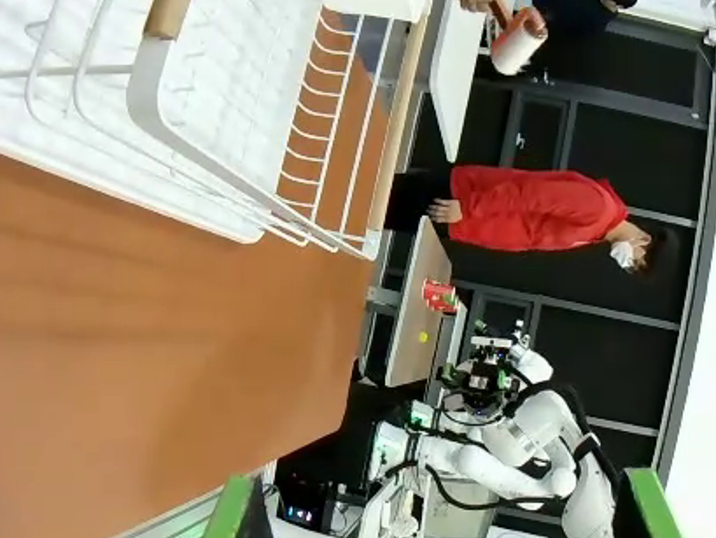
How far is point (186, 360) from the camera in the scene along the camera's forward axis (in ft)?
1.862

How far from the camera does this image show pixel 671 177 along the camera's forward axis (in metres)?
4.630

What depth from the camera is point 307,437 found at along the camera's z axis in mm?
989

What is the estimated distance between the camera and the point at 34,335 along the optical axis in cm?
36.0

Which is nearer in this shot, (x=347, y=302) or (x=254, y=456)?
(x=254, y=456)

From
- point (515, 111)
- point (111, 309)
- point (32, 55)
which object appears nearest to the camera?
point (32, 55)

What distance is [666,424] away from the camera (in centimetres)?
422.6

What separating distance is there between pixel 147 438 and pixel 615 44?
5485 mm

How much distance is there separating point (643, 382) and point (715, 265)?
1035 millimetres

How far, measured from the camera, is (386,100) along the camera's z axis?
43.15 inches

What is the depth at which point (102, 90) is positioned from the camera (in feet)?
1.254

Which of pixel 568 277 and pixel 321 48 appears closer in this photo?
pixel 321 48

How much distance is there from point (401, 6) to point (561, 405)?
2.541ft

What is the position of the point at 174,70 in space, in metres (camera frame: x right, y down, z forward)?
(-0.142, -0.151, 0.458)

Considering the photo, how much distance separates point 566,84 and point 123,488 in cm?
527.9

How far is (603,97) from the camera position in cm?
493.0

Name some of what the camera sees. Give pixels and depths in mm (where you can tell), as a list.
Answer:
- rack (175, 39)
- table (35, 356): 364 mm

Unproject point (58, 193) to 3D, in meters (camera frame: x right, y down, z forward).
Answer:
(-0.185, -0.048, 0.362)
